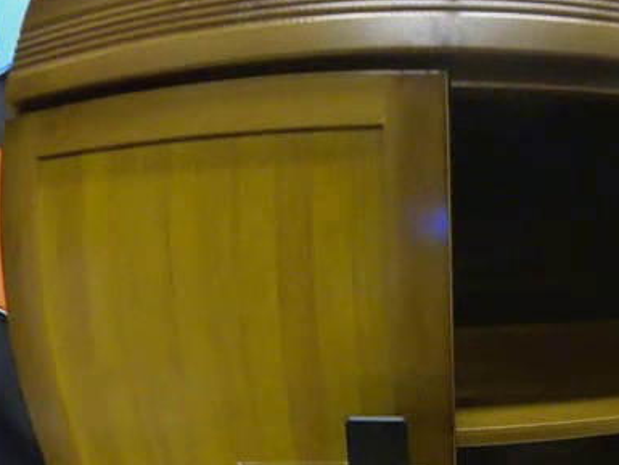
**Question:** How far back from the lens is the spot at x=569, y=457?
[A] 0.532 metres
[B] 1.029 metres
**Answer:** A

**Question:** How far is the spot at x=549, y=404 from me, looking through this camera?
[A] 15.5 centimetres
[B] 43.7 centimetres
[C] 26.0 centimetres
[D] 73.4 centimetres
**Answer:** C

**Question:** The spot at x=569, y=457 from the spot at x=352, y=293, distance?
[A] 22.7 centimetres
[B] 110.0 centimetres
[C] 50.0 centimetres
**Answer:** C

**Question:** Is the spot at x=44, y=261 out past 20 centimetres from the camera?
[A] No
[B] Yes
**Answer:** B

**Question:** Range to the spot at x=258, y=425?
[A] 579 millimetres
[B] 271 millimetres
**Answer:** B

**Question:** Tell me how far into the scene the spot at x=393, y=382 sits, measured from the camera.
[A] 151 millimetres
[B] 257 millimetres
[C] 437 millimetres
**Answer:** B

